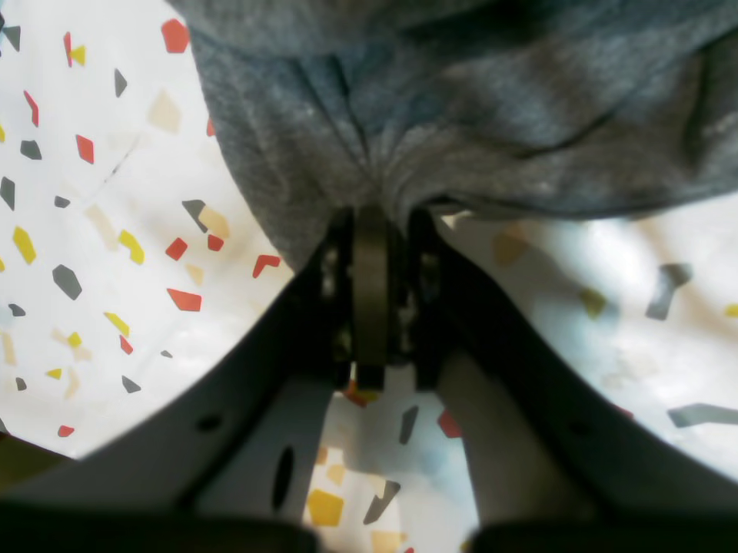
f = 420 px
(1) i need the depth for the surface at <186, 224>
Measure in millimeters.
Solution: 159 mm from the camera.
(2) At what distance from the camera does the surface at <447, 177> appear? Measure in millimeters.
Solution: The camera is 98 mm from the surface at <447, 177>.
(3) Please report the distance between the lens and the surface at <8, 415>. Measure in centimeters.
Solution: Maybe 22.5 cm.
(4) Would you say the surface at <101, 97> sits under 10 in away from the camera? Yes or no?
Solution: yes
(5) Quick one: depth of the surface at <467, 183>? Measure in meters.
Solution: 0.097 m, roughly.
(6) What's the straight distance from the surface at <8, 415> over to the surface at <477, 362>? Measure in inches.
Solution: I'd say 10.3 in.
